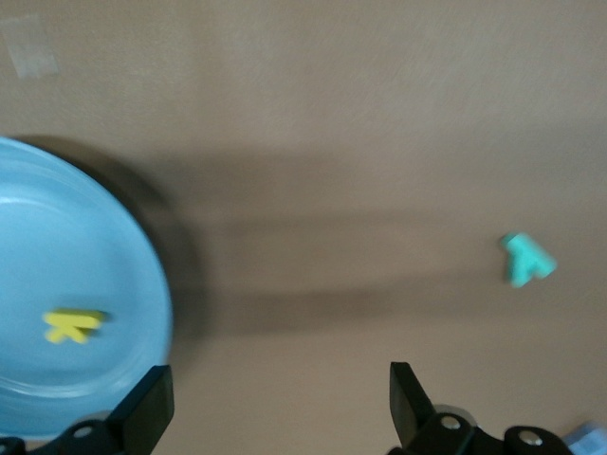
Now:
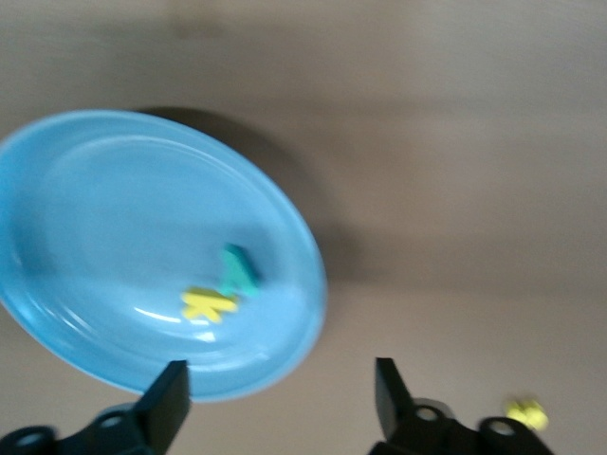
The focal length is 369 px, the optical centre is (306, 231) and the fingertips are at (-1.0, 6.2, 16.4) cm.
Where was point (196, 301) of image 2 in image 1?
[59, 321]
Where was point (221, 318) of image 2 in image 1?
[86, 337]
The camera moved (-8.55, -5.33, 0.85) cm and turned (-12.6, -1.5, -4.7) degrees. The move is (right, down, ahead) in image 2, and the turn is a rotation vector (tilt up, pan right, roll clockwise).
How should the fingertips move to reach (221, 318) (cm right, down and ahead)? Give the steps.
Match in image 1: (86, 337)
Lens distortion: small
Without the rotation = (86, 337) rotated by (12.6, 1.5, 4.7) degrees = (101, 235)
Parallax in x = 101 − 221 = -120 px
Pixels from centre = 101 − 306 = -205 px
Depth = (focal length × move right − pixels from centre × move ahead) ÷ parallax = (369 × (-8.55) − (-205) × 0.85) ÷ (-120) = (-3154.95 − (-174.25)) ÷ (-120) = -2980.7 ÷ (-120) = 24.8 cm
Right of the camera = (x − centre x) × depth ÷ focal length = (221 − 306) × 24.8 ÷ 369 = -5.7 cm
Down from the camera = (y − centre y) × depth ÷ focal length = (318 − 231) × 24.8 ÷ 369 = 5.8 cm
From the fingertips = (right, down, depth) − fingertips = (-5.7, 5.8, 24.8) − (-1.0, 6.2, 16.4) = (-4.7, -0.4, 8.4) cm
Between the fingers? no
